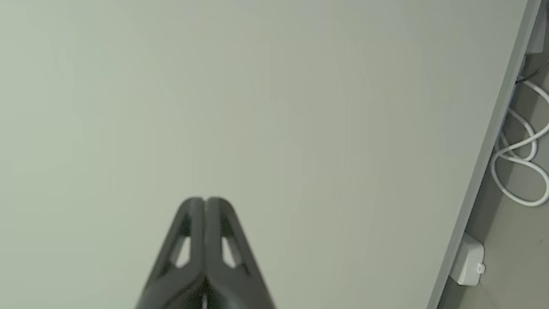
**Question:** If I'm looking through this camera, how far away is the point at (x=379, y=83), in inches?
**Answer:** 28.8 in

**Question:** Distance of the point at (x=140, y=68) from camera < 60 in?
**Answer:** yes

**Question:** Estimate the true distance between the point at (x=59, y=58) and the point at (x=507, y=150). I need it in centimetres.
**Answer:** 78.5 cm

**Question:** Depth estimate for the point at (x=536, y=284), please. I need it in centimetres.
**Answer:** 76.4 cm

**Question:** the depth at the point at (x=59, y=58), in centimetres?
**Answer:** 65.6 cm

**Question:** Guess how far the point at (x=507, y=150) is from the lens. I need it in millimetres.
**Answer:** 837 mm

